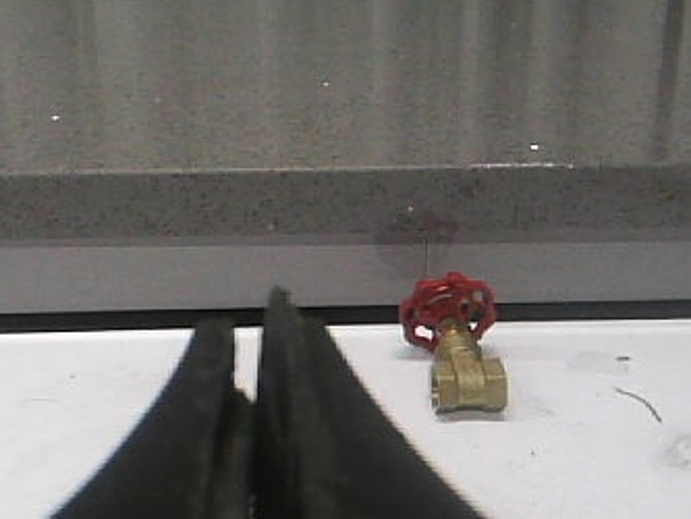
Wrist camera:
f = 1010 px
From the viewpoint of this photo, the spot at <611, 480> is 46.8 centimeters away.
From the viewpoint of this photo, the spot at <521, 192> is 57.4 centimeters away.
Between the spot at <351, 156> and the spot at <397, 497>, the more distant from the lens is the spot at <351, 156>.
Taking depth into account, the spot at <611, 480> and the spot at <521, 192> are 17.1 centimeters apart.
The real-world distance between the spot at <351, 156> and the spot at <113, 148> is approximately 14.1 centimeters.
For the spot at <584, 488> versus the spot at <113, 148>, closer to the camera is the spot at <584, 488>.
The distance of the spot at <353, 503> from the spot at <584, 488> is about 40.1 centimeters.
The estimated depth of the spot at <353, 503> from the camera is 8.2 centimeters.
